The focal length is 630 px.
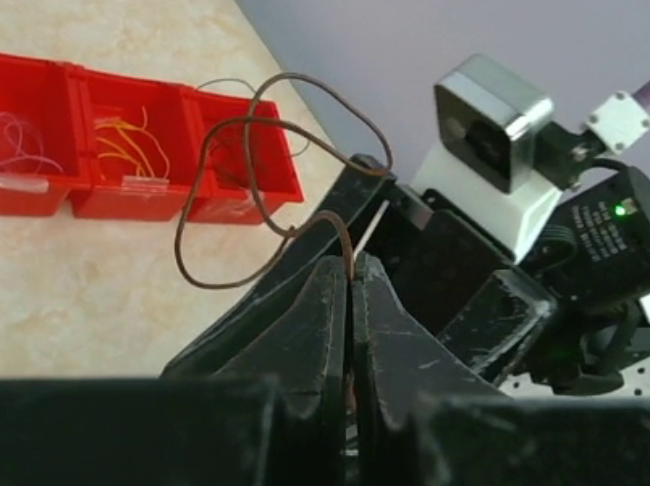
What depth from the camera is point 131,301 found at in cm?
62.9

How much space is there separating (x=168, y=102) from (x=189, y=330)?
0.253 metres

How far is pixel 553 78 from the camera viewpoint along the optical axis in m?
0.779

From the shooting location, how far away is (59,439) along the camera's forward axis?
34 mm

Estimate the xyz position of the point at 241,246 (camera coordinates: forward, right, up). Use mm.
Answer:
(743, -96, -3)

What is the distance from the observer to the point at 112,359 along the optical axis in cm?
59.3

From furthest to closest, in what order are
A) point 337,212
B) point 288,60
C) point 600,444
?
point 288,60, point 337,212, point 600,444

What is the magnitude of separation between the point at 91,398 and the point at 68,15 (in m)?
0.812

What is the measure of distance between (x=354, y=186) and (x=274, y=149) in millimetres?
499

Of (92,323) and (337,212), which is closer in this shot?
(337,212)

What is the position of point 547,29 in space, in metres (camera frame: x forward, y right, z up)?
(0.761, 0.278, 0.267)

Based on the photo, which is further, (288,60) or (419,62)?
(288,60)

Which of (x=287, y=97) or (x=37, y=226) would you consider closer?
(x=37, y=226)

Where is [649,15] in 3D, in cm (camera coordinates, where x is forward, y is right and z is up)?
(68.9, 37.2, 26.1)

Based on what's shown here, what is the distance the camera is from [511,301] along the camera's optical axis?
0.224 m

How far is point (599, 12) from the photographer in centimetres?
71.8

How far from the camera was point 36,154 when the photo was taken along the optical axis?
0.627 metres

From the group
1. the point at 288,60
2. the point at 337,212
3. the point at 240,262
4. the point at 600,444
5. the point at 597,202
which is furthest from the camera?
the point at 288,60

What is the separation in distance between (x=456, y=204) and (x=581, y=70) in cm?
59.3

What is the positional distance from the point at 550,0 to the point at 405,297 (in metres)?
0.631

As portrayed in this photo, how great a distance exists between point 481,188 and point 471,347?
0.066 m

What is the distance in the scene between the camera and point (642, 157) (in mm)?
756

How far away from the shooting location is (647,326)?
37.2cm
